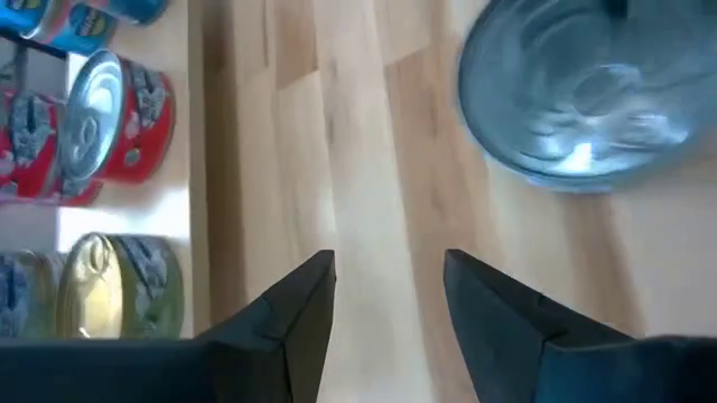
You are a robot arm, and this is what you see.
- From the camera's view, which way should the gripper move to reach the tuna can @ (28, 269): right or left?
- left
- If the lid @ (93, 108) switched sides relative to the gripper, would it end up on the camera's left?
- no
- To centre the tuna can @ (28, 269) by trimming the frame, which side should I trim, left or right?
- right
